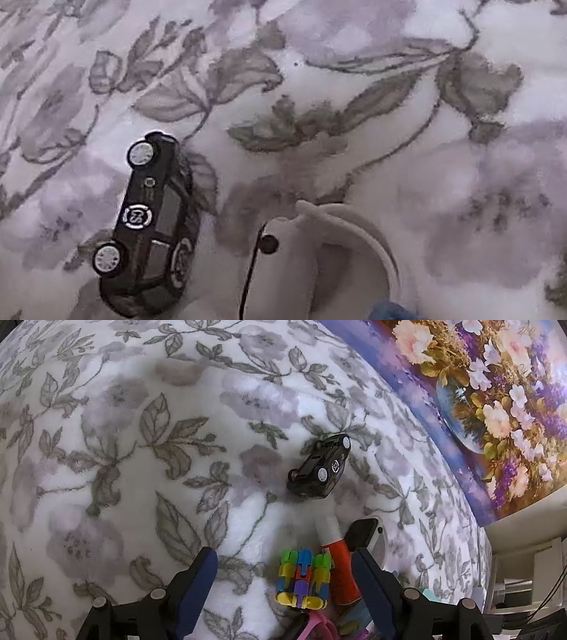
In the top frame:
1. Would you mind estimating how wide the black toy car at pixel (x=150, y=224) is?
3.2 centimeters.
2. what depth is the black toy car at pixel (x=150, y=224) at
20.8 centimeters.
